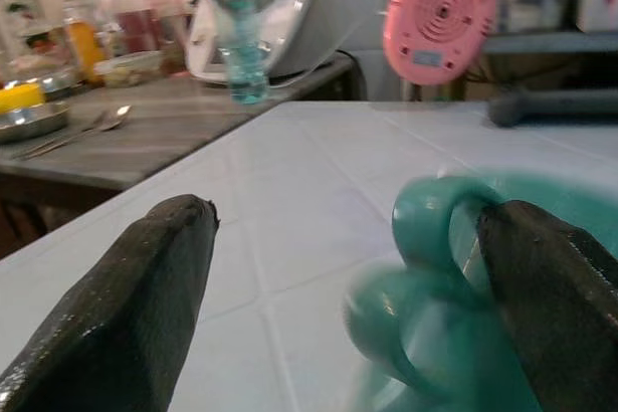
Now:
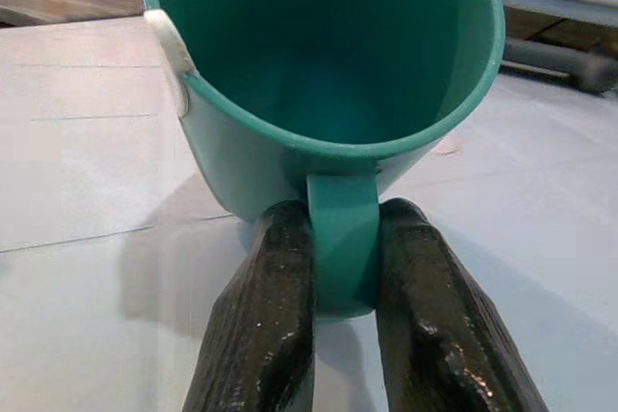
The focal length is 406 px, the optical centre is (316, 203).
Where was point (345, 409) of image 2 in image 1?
out of view
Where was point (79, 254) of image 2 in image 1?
out of view
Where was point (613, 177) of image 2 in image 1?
out of view
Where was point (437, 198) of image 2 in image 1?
hidden
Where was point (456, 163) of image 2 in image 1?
hidden
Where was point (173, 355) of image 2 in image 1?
out of view
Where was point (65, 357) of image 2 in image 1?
out of view
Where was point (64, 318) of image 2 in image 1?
out of view
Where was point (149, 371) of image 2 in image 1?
out of view
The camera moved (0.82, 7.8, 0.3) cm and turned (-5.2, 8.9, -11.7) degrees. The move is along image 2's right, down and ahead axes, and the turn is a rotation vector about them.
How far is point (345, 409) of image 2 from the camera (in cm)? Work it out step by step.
Same point in image 1: out of view, so can't triangulate
Depth ≈ 9.5 cm
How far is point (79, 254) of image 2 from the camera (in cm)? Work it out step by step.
Same point in image 1: out of view, so can't triangulate
Depth ≈ 13.7 cm
